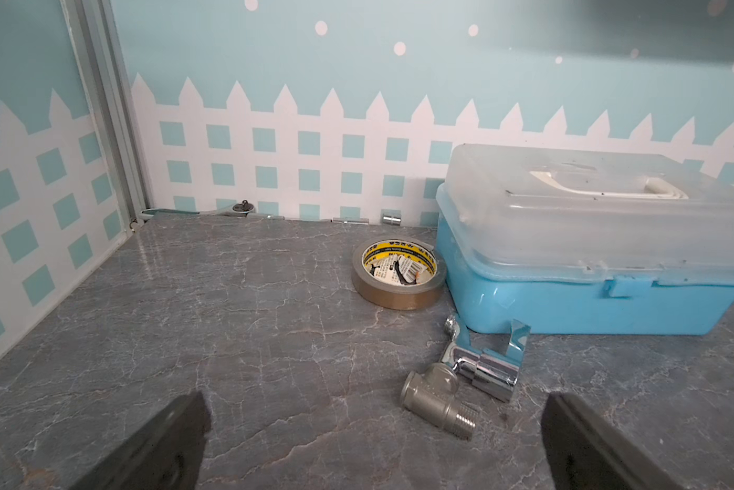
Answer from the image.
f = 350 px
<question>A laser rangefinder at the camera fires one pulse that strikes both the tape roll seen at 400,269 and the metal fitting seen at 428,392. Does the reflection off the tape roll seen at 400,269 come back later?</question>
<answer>Yes.</answer>
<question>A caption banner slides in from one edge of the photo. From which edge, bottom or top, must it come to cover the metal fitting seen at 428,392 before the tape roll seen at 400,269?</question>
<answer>Bottom.</answer>
